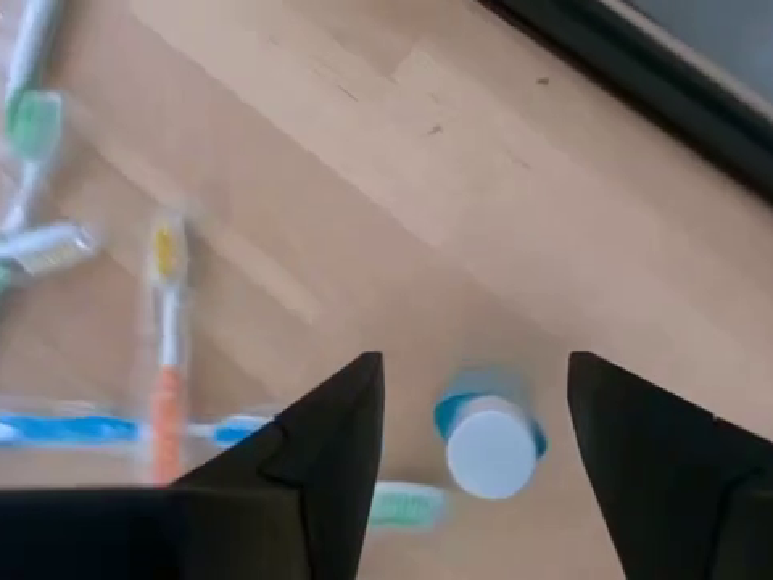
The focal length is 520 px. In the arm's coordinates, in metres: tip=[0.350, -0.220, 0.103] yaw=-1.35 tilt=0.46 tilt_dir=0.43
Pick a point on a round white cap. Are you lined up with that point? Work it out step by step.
Round white cap: pixel (491, 445)
Where the gripper would land: (486, 355)
Gap right in the picture ≈ 0.002 m
Gap up in the picture ≈ -0.020 m
Picture right, in the arm's axes = (cos(yaw), sin(yaw)) = (cos(-1.35), sin(-1.35)) = (0.219, -0.976)
Picture up, in the arm's axes = (-sin(yaw), cos(yaw)) = (0.976, 0.219)
Move = gap right × picture right + gap up × picture up = 0.002 × (0.219, -0.976) + (-0.020) × (0.976, 0.219) = (-0.019, -0.006) m
Target = tip + move = (0.350, -0.220) + (-0.019, -0.006) = (0.331, -0.226) m
Distance to move = √((-0.019)² + (-0.006)²) = 0.01992 m
Lined up (within 0.02 m)? 0.01992 < 0.02, so yes
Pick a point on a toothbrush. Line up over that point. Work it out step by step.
Toothbrush: pixel (169, 252)
Where the gripper would land: (486, 355)
Gap right in the picture ≈ -0.141 m
Gap up in the picture ≈ 0.045 m
Picture right, in the arm's axes = (cos(yaw), sin(yaw)) = (cos(-1.35), sin(-1.35)) = (0.219, -0.976)
Picture up, in the arm's axes = (-sin(yaw), cos(yaw)) = (0.976, 0.219)
Move = gap right × picture right + gap up × picture up = -0.141 × (0.219, -0.976) + 0.045 × (0.976, 0.219) = (0.013, 0.147) m
Target = tip + move = (0.350, -0.220) + (0.013, 0.147) = (0.363, -0.073) m
Distance to move = √(0.013² + 0.147²) = 0.148 m
Lined up already (within 0.02 m)? 0.148 ≥ 0.02, so no
